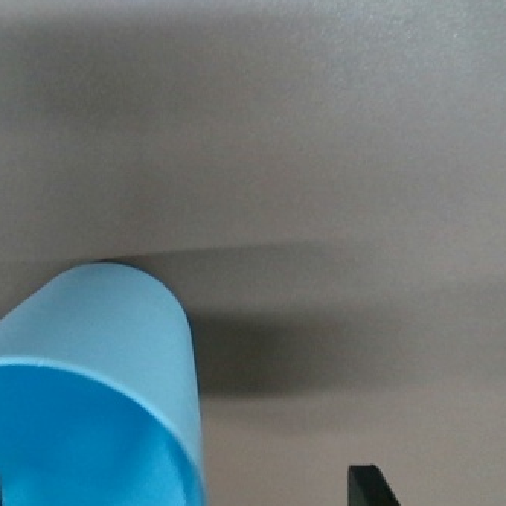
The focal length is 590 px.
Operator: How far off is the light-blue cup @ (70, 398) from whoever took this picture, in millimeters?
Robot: 212 mm
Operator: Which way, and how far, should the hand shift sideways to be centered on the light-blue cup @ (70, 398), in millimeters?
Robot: 41 mm left
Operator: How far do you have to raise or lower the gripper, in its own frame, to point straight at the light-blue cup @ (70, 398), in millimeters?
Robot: 4 mm up
